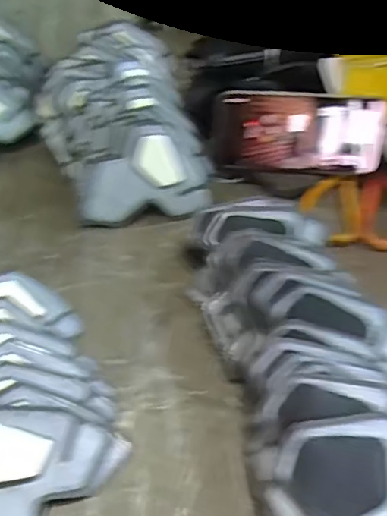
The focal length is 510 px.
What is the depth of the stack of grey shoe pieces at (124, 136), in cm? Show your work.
Opposite edges: (100, 24), (173, 217)
Actual size ≈ 23.9 cm
Size in the image = √((173 - 100)² + (217 - 24)²) = 206 px
Distance from the camera = focal length · actual size / size in the image = 510 · 23.9 / 206 = 59.2 cm
